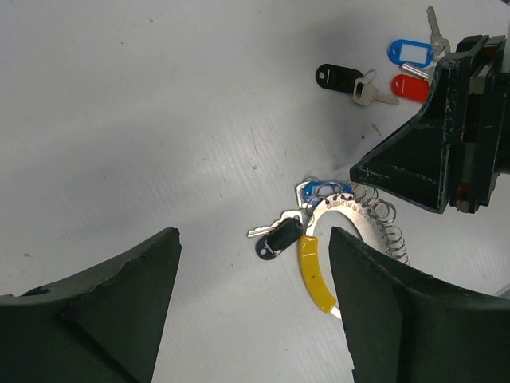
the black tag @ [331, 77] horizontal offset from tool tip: 2.7 inches right
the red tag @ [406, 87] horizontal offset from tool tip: 5.7 inches right
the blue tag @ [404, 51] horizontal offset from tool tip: 5.6 inches right
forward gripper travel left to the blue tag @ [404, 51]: 8.6 inches
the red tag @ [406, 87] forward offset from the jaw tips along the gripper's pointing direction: 7.7 inches
